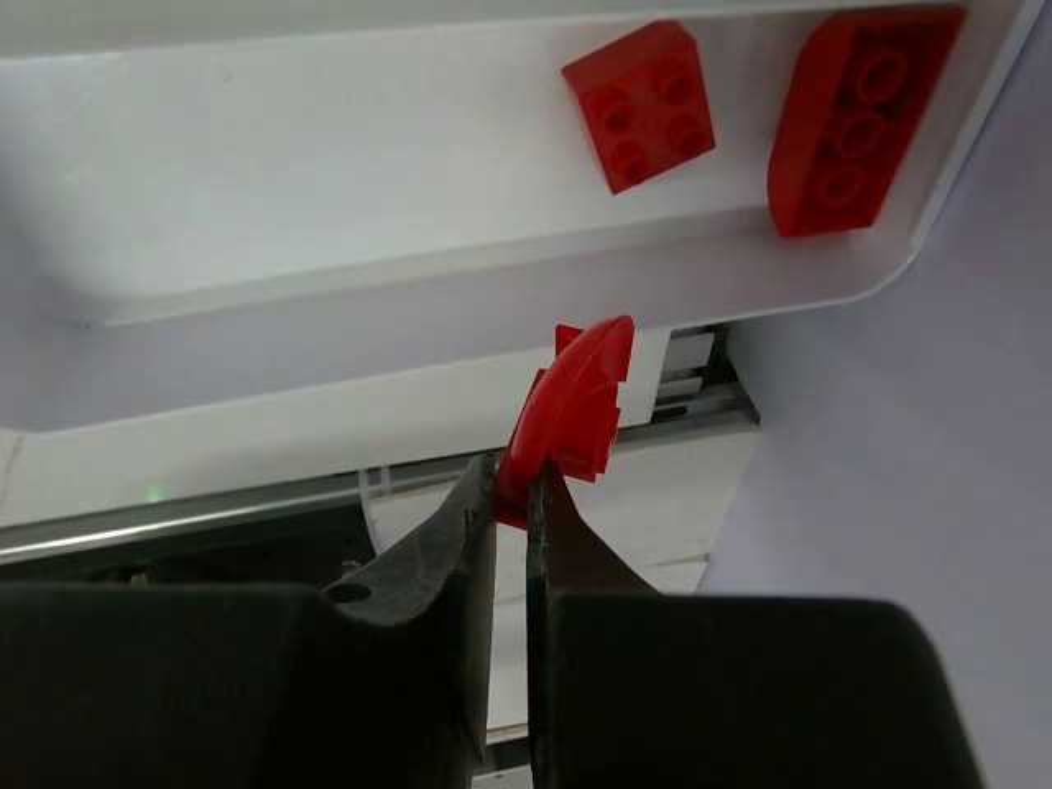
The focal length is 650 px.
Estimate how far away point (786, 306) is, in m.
0.20
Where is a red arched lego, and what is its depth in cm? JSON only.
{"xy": [567, 419], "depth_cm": 14.8}
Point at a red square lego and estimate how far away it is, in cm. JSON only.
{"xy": [636, 86], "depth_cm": 16.2}
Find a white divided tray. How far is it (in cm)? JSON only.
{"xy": [275, 206], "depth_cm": 18.3}
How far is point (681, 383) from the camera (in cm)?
31.3
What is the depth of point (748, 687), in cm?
3.1
